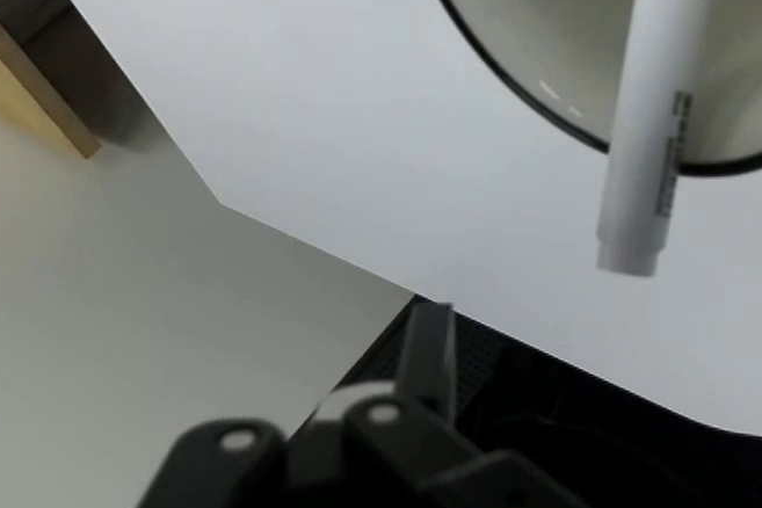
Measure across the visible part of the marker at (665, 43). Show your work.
Physical span ≈ 1.6 cm
Endpoints: (626, 37), (701, 50)
Apparent span = sqrt((701 - 626)^2 + (50 - 37)^2) = 76 px
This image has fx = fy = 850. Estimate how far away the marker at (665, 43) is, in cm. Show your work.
Depth = focal length * physical span / apparent span = 850 * 1.6 / 76 = 17.9 cm
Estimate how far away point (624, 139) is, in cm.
17.9
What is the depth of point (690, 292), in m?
0.390
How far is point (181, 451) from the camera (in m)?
0.110
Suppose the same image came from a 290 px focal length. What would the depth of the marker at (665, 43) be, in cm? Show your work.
Depth = focal length * physical span / apparent span = 290 * 1.6 / 76 = 6.1 cm
